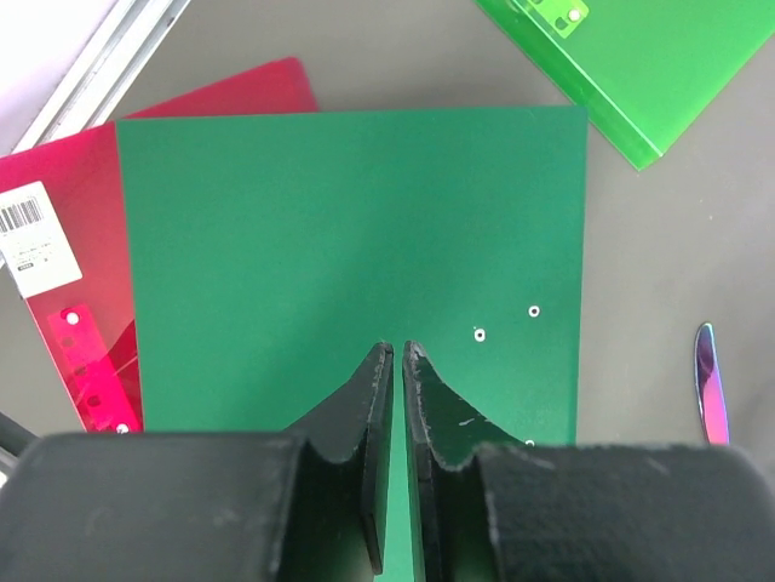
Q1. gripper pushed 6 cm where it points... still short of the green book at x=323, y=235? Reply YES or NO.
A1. YES

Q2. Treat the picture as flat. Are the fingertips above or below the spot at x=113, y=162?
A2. In the picture, the fingertips are below the spot at x=113, y=162.

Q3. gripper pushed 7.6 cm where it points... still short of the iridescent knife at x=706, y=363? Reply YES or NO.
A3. YES

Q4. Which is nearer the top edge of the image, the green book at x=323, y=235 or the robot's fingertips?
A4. The green book at x=323, y=235 is closer to the top edge than the robot's fingertips.

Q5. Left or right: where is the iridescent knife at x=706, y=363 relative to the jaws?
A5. For the iridescent knife at x=706, y=363, it's right.

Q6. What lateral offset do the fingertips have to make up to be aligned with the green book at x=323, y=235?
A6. 1.8 in left, roughly.

